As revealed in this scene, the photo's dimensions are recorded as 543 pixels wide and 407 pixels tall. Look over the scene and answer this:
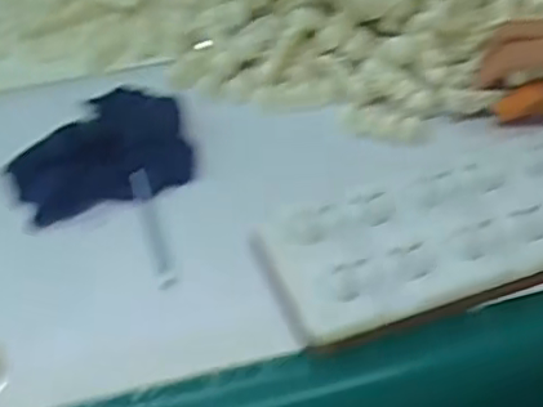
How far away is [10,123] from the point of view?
0.524 metres

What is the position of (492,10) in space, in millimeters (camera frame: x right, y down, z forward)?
(172, -150, 578)

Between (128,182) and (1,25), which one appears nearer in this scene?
(128,182)

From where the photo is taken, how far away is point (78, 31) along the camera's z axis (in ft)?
2.072

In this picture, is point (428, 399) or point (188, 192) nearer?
point (428, 399)

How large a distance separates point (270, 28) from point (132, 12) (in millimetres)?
144

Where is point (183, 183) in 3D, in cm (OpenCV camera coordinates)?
(-5.7, -1.3, 48.3)

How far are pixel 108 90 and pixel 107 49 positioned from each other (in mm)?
85

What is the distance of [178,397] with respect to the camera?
0.364 meters

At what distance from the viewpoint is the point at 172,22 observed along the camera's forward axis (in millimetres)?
607

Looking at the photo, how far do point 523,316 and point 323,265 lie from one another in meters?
0.111

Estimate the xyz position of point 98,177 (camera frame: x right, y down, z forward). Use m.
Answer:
(-0.112, -0.017, 0.482)

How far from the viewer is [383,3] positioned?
57.1 centimetres

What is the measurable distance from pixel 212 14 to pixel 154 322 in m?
0.261

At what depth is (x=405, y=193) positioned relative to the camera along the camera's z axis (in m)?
0.433

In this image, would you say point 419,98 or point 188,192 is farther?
point 419,98

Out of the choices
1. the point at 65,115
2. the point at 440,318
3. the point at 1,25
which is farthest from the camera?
the point at 1,25

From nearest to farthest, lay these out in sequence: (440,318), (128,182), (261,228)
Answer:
(440,318) < (261,228) < (128,182)

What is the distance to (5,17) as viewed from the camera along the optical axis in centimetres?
63.1

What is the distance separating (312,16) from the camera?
1.934 feet

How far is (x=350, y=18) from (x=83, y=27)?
0.230 metres

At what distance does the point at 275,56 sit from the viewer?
558 millimetres

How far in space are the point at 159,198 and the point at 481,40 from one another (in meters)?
0.278
